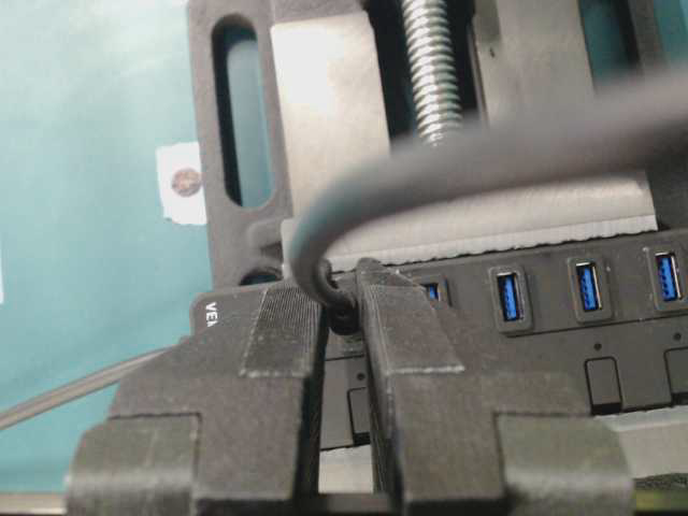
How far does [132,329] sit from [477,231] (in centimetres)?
12.9

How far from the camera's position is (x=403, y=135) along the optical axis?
24.0 cm

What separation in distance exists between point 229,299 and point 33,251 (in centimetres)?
10.3

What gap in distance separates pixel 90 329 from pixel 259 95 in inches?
4.07

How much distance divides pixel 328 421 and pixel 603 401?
7.2 cm

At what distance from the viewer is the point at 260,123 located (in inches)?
9.94

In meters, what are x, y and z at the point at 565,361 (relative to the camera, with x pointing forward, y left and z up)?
(0.182, -0.059, -0.025)

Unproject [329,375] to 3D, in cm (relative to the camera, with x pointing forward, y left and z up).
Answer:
(18.5, 0.3, -2.9)

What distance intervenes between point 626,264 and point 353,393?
0.080m

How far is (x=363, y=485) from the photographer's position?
183 mm

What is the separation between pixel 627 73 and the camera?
9.69 inches

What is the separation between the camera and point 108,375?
0.203m

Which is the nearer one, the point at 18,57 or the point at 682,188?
the point at 682,188

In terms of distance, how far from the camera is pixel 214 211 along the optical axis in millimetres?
239

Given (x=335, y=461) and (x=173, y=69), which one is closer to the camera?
(x=335, y=461)

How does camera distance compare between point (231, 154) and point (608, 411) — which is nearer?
point (608, 411)

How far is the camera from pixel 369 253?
0.636 ft

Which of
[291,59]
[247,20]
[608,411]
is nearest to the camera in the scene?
[608,411]

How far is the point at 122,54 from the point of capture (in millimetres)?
257

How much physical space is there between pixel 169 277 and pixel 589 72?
0.155 metres

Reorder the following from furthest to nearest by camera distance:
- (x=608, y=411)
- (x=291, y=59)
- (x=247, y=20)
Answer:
(x=247, y=20) → (x=291, y=59) → (x=608, y=411)

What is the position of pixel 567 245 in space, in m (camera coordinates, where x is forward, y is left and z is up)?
(0.186, -0.060, 0.006)

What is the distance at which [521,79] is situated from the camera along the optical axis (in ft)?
0.716
